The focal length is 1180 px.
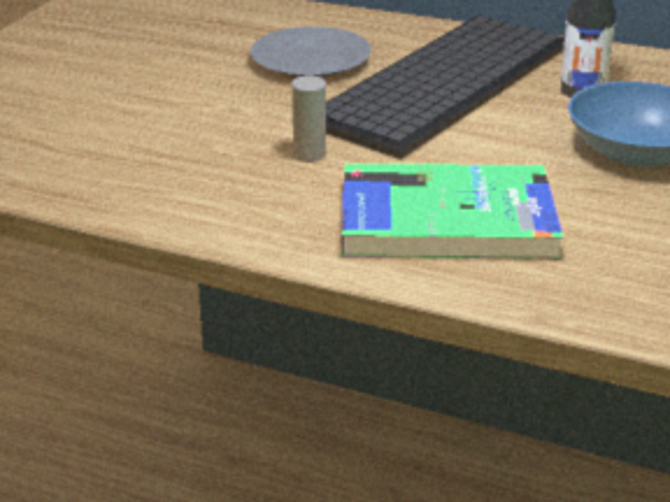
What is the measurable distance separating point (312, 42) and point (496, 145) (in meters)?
0.320

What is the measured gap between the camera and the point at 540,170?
3.680 ft

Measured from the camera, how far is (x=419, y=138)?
1200mm

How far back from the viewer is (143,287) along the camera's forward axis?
2517 millimetres

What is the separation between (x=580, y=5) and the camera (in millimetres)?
1252

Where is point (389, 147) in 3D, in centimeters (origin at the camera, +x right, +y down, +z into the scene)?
(5.5, -10.5, 118.6)

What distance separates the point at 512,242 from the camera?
1029 mm

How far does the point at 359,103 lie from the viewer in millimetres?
1259

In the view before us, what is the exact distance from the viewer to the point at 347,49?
55.15 inches

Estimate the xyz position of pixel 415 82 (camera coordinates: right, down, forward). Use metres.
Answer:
(0.089, -0.188, 1.303)

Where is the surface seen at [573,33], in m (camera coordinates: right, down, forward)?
(0.257, -0.235, 1.268)

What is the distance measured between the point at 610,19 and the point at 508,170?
0.828 feet

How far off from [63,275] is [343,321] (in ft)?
2.394

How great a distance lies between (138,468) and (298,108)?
1.085 meters

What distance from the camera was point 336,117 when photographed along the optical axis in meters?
1.231

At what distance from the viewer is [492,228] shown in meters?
1.034
